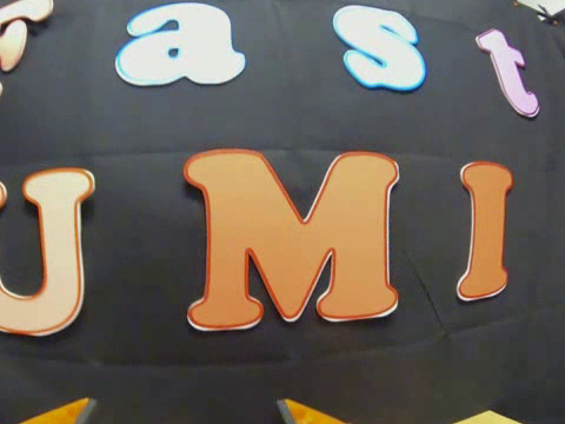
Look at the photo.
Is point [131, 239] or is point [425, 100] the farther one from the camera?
point [425, 100]
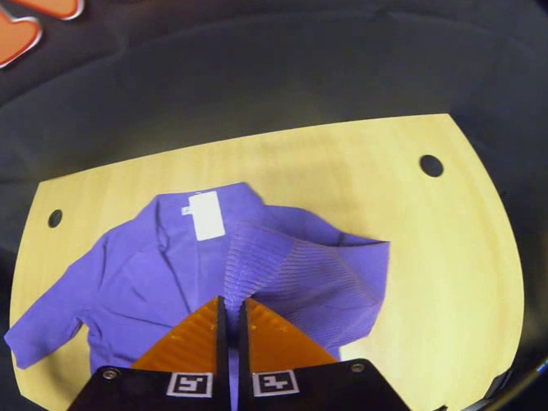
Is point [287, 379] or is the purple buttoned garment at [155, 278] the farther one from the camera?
the purple buttoned garment at [155, 278]
